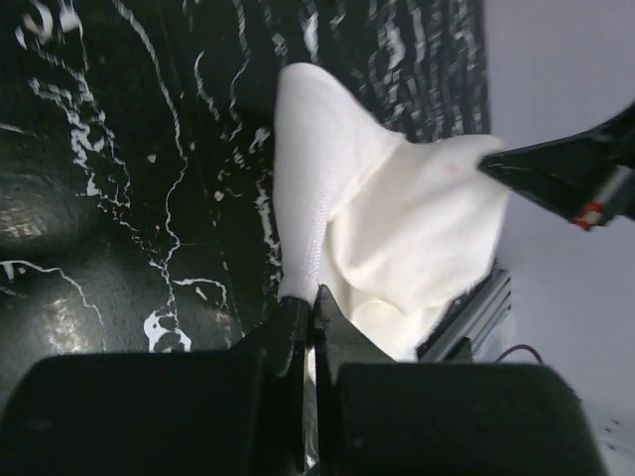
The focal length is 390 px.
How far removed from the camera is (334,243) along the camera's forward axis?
29.7 centimetres

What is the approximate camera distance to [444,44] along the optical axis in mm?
467

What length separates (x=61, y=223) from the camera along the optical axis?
7.46 inches

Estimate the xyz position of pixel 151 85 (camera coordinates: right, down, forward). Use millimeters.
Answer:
(-95, -88, 217)

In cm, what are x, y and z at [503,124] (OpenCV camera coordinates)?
(30.2, -19.2, 62.7)

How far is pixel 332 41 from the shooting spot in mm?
323

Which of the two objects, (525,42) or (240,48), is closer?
(240,48)

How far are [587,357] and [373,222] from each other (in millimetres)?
623

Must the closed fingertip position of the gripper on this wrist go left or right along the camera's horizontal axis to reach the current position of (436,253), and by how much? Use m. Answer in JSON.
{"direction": "right", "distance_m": 0.101}

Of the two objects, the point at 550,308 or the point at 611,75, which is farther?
the point at 550,308

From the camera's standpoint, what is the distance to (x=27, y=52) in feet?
0.574

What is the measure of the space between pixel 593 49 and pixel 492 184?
0.371 metres

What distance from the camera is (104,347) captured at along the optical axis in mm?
209

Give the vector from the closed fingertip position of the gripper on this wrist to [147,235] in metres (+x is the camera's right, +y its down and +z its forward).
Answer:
(-0.097, -0.023, 0.072)

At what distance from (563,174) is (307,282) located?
25.7 cm

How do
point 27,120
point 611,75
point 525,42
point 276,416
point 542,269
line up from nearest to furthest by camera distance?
point 276,416 < point 27,120 < point 611,75 < point 525,42 < point 542,269

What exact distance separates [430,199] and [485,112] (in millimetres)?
345

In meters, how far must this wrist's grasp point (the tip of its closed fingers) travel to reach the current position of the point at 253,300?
0.143

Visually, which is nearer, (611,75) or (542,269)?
(611,75)

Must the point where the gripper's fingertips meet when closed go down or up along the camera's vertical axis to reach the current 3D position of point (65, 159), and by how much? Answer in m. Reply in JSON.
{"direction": "up", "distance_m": 0.060}

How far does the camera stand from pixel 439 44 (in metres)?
0.459

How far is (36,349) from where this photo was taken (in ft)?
0.609

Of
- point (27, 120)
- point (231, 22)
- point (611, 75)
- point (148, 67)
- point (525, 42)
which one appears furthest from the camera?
point (525, 42)

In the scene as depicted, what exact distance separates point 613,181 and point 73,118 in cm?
33.7

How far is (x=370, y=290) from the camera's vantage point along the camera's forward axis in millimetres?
318

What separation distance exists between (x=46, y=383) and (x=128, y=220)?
199 millimetres

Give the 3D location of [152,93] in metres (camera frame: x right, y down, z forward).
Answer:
(-0.094, -0.084, 0.217)
